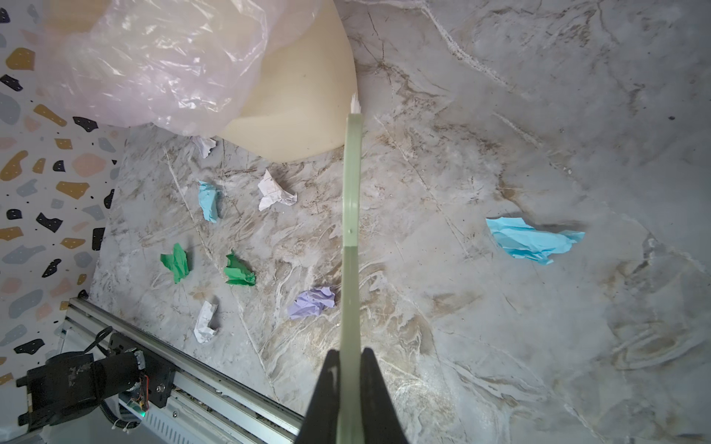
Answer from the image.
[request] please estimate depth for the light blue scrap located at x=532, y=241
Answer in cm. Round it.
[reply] 27 cm
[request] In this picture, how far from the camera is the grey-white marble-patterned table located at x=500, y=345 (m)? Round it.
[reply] 0.28 m
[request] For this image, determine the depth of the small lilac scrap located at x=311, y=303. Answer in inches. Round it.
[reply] 15 in
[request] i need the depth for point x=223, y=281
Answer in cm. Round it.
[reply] 44 cm
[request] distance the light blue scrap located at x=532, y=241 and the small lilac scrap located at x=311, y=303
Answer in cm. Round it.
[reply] 29 cm
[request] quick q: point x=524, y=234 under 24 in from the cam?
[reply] yep
